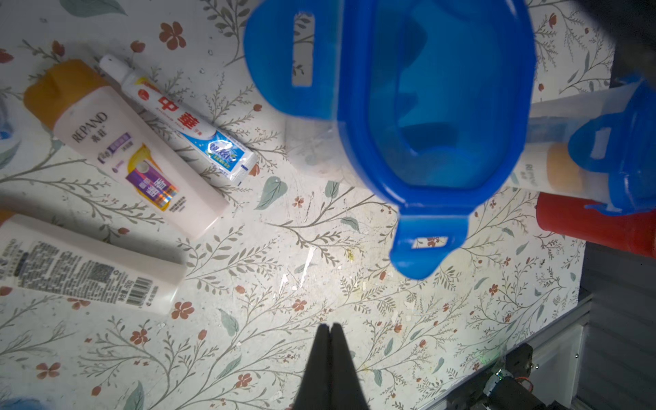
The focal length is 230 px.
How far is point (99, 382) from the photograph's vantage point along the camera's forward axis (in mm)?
185

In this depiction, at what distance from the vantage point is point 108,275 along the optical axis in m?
0.152

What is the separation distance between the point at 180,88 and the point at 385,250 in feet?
0.787

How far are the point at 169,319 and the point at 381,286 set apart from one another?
0.703 feet

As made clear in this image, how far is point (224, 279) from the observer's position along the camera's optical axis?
8.10 inches

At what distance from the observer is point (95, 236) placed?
167 millimetres

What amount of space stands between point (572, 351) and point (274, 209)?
0.726 metres

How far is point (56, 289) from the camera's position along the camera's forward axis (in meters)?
0.144

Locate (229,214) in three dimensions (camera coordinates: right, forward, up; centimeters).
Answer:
(-8.3, 19.7, -0.7)

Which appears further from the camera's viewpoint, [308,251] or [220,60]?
[308,251]

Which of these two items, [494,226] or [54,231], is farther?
[494,226]

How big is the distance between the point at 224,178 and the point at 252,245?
60 mm

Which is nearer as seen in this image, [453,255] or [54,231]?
[54,231]

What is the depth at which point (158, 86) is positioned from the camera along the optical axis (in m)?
0.163

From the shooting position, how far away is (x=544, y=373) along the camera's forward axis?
477mm

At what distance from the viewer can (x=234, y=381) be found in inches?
8.99

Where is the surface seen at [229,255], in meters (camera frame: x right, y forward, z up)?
(-0.086, 0.203, -0.042)
